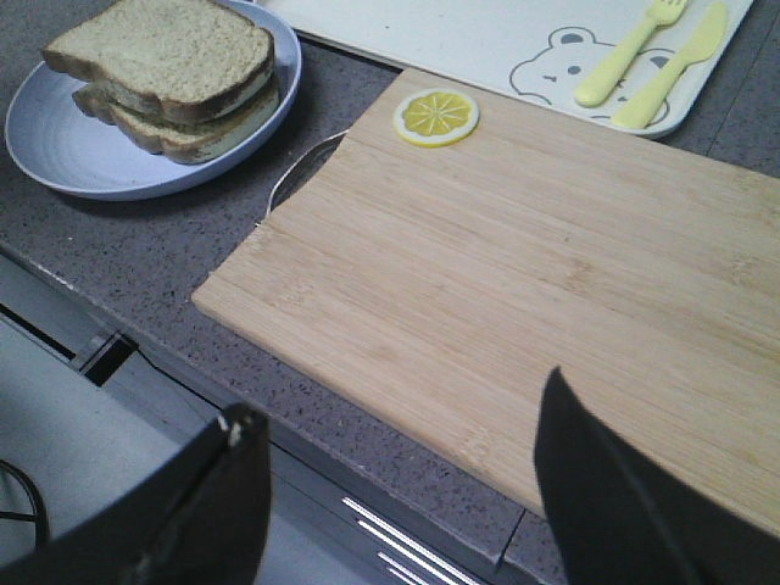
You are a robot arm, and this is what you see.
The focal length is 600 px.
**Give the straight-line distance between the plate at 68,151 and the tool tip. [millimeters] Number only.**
439

